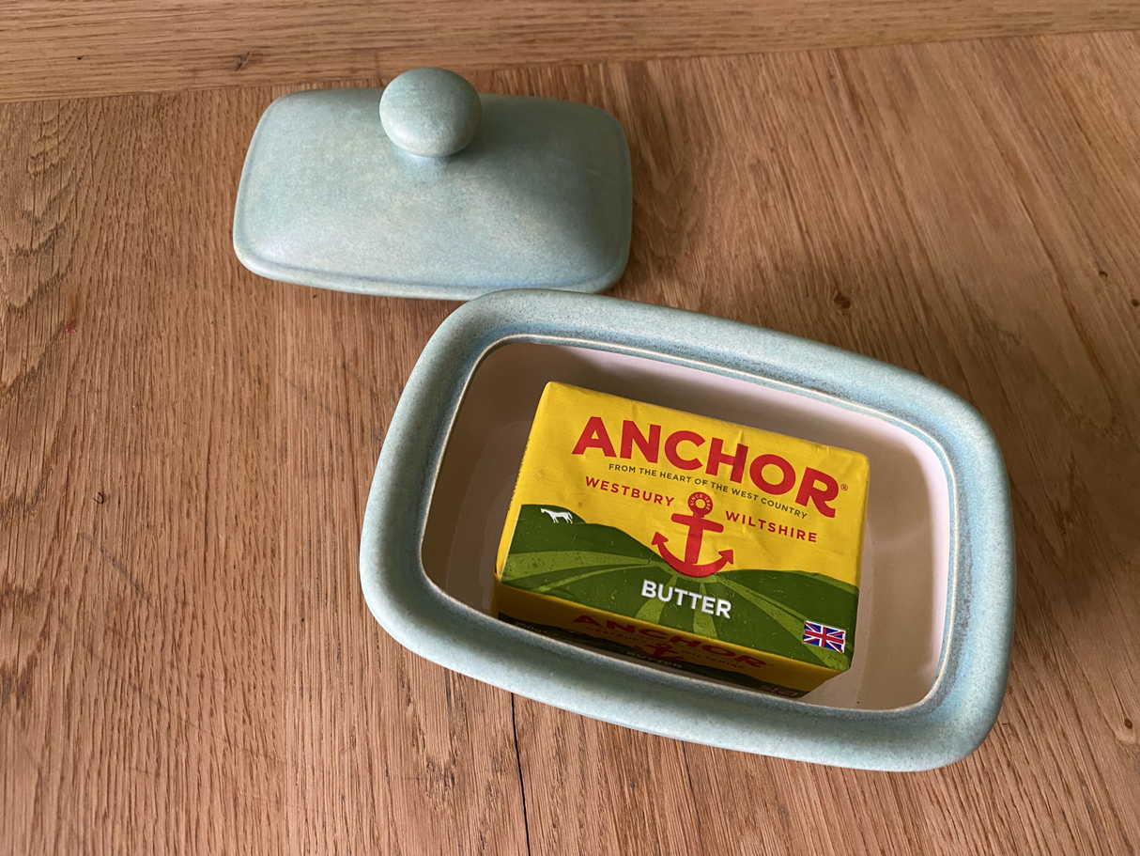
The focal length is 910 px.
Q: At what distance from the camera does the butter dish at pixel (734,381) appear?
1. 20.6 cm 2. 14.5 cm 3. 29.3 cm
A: 3.
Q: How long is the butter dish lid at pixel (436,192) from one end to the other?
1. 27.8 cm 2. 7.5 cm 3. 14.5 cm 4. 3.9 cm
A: 3.
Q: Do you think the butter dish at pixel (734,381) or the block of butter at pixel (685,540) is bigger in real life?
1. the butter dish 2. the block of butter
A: 1.
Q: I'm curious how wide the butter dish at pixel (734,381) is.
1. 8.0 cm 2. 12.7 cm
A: 2.
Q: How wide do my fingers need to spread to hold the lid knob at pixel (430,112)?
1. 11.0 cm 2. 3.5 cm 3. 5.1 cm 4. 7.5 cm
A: 2.
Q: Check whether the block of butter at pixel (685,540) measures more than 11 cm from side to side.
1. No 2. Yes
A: 1.
